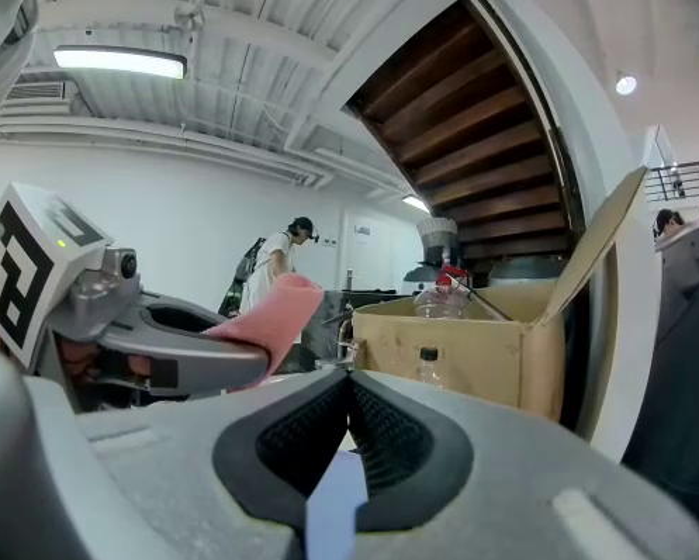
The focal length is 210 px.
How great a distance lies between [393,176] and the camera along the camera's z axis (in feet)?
8.788

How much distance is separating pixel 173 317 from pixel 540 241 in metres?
2.586

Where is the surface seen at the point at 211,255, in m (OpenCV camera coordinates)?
(-1.609, -0.270, 2.226)

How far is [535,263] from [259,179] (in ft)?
9.740

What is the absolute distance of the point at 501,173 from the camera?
144.3cm

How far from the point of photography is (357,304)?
1.104 meters

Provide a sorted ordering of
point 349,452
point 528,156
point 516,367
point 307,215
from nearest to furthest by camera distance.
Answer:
1. point 516,367
2. point 349,452
3. point 528,156
4. point 307,215

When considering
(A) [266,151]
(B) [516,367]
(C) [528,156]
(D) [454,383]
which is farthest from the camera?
(A) [266,151]

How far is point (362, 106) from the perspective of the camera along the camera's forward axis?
157.3cm

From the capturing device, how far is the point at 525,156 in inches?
48.51

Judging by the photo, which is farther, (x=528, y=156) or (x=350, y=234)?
(x=350, y=234)

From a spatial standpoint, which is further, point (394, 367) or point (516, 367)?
point (394, 367)

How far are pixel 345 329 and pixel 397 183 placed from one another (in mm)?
2549

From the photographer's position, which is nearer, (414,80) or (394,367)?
(394,367)

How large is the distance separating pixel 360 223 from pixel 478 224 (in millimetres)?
1820

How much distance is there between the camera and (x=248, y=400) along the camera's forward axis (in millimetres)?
67

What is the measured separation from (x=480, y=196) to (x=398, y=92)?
1.188 m

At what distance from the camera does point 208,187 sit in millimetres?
2159

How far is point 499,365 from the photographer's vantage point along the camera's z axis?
0.291 m

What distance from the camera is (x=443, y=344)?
386mm

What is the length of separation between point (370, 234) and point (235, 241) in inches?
81.23

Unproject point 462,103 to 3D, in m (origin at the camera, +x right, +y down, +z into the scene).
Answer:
(0.840, -1.303, 1.170)

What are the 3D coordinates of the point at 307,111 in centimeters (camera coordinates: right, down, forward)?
(-36.8, -143.4, 149.7)
